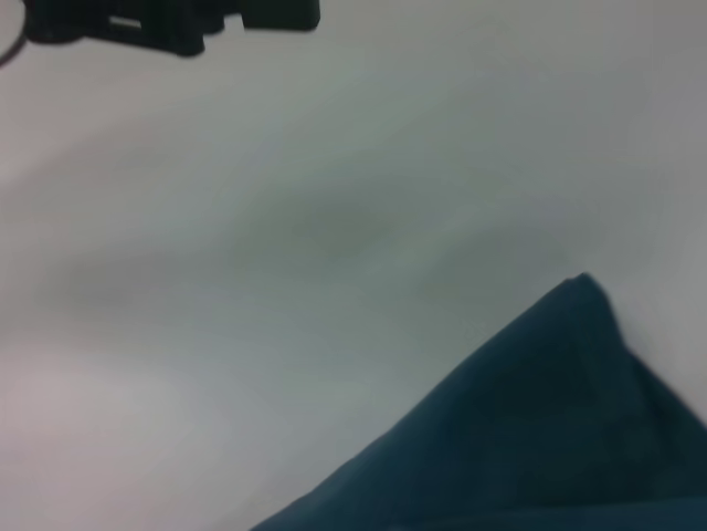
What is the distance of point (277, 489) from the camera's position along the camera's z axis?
0.29 m

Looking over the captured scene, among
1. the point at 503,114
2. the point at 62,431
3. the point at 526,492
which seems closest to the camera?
the point at 526,492

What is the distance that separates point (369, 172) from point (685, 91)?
0.18 meters

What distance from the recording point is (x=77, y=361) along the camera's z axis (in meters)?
0.34

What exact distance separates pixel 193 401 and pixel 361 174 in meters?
0.15

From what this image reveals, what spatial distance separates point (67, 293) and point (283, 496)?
161mm

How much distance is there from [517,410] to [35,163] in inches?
12.20

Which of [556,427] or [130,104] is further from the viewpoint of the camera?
[130,104]

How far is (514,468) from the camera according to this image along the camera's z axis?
0.27 metres

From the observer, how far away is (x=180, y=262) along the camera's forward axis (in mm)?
358

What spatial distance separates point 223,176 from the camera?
0.38 m

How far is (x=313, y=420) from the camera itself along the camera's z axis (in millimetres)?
306

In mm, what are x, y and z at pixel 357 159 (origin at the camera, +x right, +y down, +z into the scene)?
(-2, -61, 379)

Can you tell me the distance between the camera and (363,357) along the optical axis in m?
0.32

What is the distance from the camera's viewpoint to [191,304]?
13.62 inches

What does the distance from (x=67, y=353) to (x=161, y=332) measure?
0.158 ft

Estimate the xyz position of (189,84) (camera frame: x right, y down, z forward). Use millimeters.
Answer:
(-106, -113, 418)

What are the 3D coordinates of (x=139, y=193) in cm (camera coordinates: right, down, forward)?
(-12.6, -4.2, 38.3)

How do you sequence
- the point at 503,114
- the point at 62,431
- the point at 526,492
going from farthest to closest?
1. the point at 503,114
2. the point at 62,431
3. the point at 526,492

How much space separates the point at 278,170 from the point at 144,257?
0.09 m

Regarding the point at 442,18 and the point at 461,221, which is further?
the point at 442,18

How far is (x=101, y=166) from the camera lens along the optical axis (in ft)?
1.29

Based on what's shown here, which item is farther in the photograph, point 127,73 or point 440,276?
point 127,73
